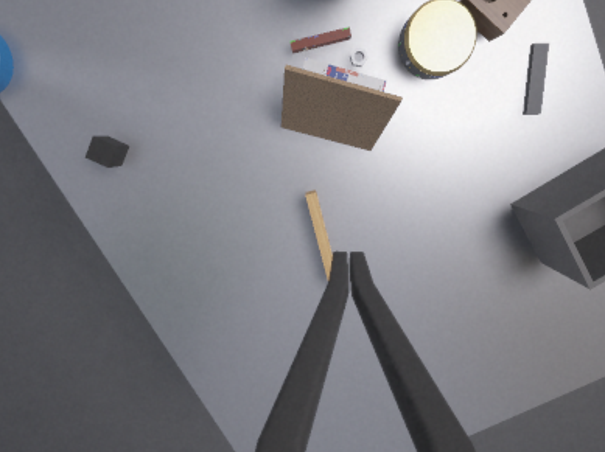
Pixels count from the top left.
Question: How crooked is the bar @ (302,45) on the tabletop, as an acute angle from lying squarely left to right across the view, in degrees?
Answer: 14

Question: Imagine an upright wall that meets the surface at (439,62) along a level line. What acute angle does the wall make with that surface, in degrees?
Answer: 89

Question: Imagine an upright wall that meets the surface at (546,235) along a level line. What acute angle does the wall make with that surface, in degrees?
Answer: 0

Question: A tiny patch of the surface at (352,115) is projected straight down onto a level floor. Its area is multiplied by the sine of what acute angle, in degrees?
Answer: 31

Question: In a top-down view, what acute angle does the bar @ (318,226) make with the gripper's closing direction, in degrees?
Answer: 76

